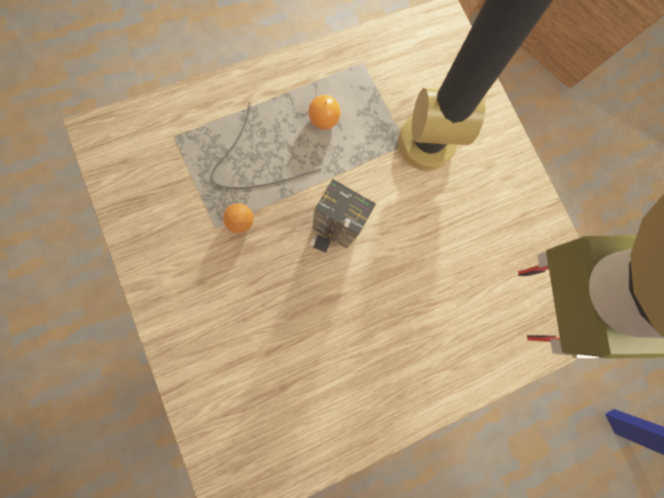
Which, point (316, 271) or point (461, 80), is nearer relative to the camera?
point (461, 80)

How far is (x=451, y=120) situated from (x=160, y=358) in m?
0.728

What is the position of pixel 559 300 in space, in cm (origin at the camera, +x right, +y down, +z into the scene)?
(20.6, 4.6, 30.5)

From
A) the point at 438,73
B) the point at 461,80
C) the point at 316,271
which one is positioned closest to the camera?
the point at 461,80

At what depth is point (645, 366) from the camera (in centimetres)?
141.2

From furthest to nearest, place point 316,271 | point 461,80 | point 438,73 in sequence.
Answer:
point 438,73 > point 316,271 > point 461,80

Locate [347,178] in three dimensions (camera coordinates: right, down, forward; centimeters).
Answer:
(3.5, -15.9, 76.2)

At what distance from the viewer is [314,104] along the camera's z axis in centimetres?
71.7

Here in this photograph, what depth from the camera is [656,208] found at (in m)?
0.185

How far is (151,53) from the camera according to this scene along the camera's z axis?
4.699 ft

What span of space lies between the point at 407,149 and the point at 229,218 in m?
0.410

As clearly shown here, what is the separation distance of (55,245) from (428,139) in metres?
1.412

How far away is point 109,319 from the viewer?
4.152 feet

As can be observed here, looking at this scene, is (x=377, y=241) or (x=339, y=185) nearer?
(x=339, y=185)

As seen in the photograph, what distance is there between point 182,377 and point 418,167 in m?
0.670

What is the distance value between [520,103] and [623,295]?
1629 millimetres

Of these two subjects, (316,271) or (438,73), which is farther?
(438,73)

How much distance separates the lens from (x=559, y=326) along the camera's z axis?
306mm

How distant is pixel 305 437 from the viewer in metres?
0.676

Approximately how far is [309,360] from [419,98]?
0.576m

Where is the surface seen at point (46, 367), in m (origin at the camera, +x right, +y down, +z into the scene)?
(-1.037, 0.430, 1.225)

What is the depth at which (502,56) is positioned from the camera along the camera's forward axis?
48.8cm

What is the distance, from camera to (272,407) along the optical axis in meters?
0.679
